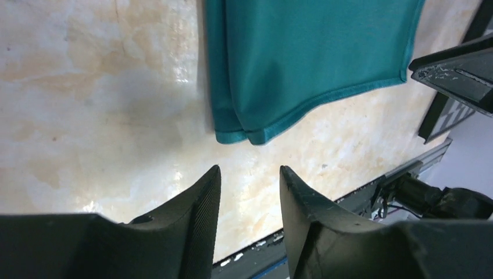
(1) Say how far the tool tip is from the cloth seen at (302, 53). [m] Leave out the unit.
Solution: 0.097
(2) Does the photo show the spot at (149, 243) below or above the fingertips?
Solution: below
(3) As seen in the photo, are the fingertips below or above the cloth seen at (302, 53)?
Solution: below
